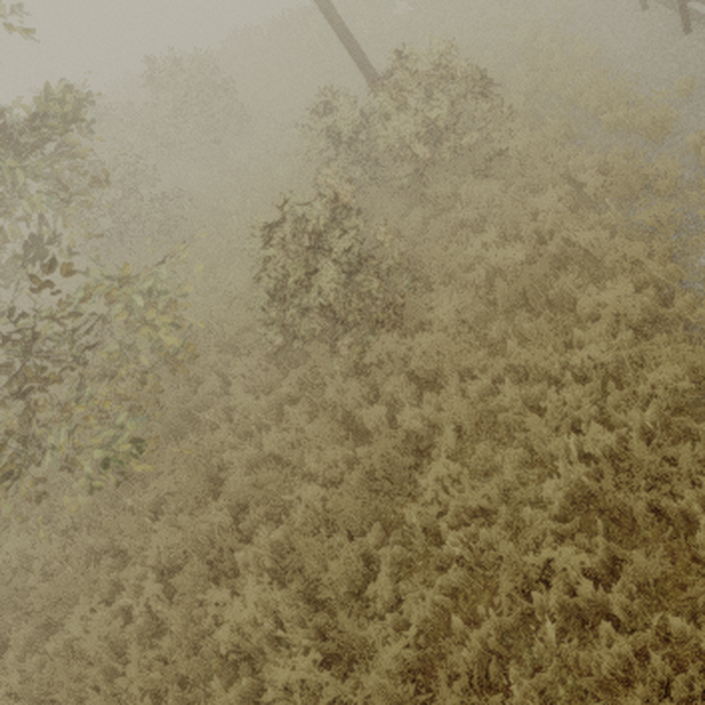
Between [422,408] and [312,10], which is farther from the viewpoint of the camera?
[312,10]

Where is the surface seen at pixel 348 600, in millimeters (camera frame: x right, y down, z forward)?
(3, 2399, 6979)

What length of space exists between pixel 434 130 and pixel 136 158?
858 cm

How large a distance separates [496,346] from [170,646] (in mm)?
4989

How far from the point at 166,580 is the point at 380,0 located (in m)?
19.1

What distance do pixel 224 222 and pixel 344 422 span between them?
7.67m

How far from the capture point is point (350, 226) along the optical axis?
8.98 meters

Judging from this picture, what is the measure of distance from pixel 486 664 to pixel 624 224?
5.72 m

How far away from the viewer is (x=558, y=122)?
1047 cm

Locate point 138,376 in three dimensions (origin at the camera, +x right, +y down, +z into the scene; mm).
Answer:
(-2685, 224, 8637)

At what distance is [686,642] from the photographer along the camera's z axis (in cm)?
529

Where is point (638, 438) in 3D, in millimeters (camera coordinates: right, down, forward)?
(2843, 820, 6333)

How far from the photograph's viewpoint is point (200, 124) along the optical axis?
64.0ft

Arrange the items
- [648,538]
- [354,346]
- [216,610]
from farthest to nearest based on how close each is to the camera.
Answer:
1. [354,346]
2. [216,610]
3. [648,538]

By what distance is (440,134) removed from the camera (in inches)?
440

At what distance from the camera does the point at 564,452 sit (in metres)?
6.60

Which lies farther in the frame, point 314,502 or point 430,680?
point 314,502

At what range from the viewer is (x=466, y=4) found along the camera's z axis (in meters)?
17.7

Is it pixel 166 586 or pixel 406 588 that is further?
pixel 166 586

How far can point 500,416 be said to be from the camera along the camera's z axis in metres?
7.44

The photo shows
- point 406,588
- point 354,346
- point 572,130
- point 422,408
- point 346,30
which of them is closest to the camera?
point 406,588

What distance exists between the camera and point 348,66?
19.8 meters

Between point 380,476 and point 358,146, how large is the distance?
6.97m
